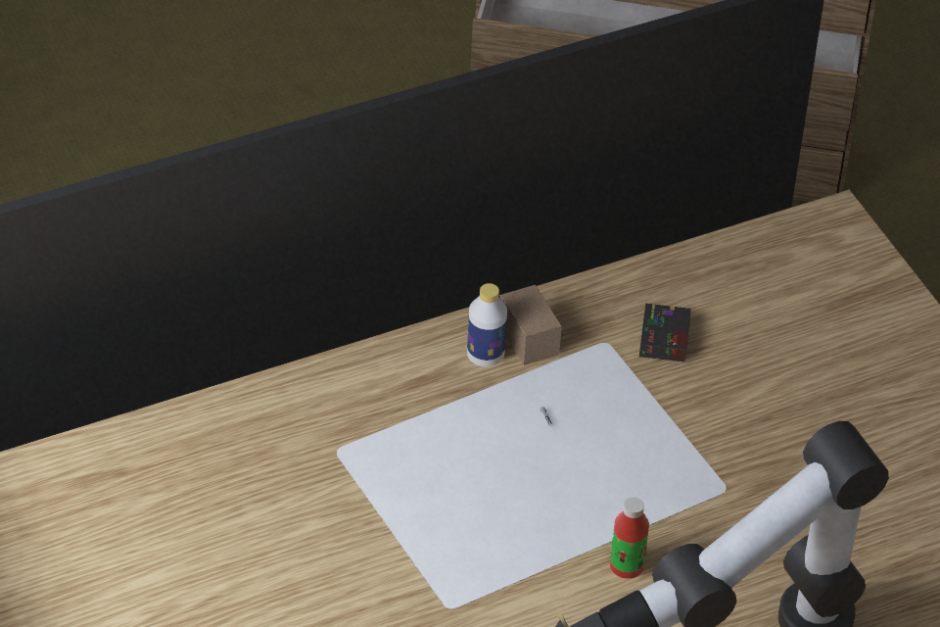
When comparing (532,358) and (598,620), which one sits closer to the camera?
(598,620)

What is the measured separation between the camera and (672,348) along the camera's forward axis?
4.80 meters

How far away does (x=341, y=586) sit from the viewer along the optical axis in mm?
4479

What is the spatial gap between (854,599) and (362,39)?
2690mm

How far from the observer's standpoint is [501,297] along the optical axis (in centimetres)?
481.4

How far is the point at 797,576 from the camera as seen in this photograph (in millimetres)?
4373

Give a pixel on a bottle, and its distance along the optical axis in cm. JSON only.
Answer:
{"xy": [630, 540], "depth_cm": 444.5}

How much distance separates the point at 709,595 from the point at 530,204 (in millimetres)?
1088

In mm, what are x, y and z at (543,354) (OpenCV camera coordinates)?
(118, 65, 4805)

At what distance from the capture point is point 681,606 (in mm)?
4180

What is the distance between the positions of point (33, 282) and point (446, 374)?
0.67m

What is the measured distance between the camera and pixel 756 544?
13.737ft

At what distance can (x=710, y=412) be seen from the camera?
15.581ft

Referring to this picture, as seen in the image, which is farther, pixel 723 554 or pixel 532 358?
pixel 532 358

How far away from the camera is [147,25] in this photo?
6740 millimetres

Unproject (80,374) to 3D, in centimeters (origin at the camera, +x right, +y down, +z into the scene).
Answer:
(-62.9, 9.9, 486.4)

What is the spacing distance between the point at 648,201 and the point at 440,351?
0.57 metres
